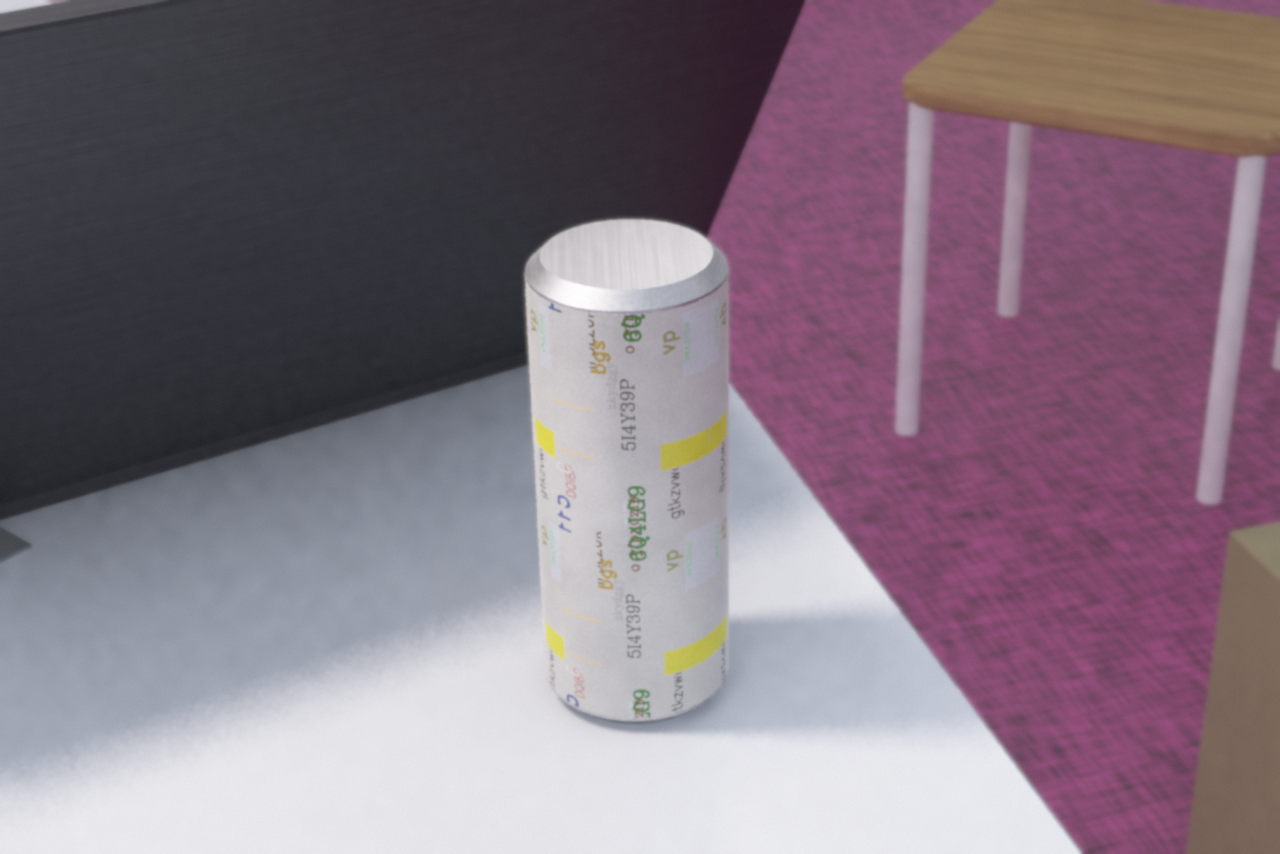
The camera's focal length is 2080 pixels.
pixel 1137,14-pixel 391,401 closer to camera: Pixel 391,401
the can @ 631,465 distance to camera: 53.7 cm
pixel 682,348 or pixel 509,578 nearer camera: Pixel 682,348
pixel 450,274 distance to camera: 70.1 cm
